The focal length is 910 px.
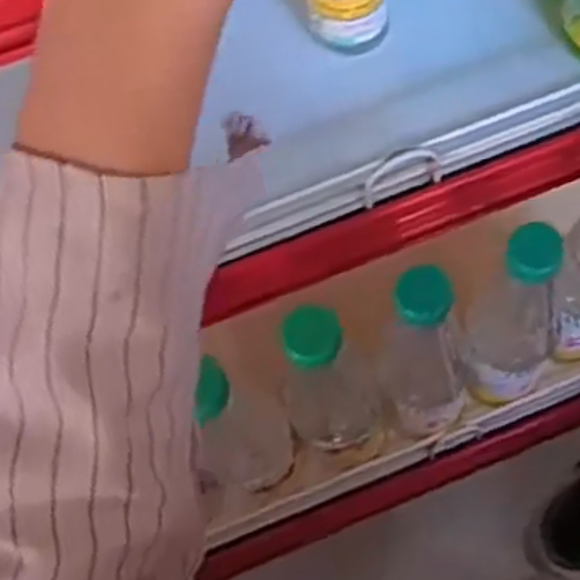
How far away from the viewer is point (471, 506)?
1.06 meters

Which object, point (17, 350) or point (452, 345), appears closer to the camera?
point (17, 350)

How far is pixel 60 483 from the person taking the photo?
0.25 m

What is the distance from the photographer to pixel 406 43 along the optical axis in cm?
55.1

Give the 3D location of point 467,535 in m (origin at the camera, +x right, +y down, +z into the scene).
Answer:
(0.212, 0.295, 1.071)

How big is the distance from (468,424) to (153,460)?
0.43 metres

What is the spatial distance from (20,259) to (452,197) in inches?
12.87

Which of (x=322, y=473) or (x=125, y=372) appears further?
(x=322, y=473)

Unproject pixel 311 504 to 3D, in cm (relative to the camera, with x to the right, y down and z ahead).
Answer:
(1.5, 15.3, 65.0)

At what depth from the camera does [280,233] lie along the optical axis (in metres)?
0.48

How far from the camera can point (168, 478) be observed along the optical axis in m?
0.28

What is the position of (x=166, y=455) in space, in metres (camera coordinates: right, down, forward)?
(-0.036, 0.049, 0.274)

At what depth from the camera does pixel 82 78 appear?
227 mm

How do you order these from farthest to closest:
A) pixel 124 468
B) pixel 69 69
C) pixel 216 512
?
1. pixel 216 512
2. pixel 124 468
3. pixel 69 69

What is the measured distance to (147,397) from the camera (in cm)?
25.8

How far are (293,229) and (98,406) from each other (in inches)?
9.51

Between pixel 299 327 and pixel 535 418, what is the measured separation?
0.967 ft

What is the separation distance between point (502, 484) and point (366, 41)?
676 mm

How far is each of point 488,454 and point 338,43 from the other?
34.5cm

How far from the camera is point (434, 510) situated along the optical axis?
1.08 metres

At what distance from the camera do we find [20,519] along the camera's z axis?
260 millimetres

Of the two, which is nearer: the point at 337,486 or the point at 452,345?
the point at 452,345

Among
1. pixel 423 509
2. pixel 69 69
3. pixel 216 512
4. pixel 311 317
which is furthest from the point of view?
pixel 423 509
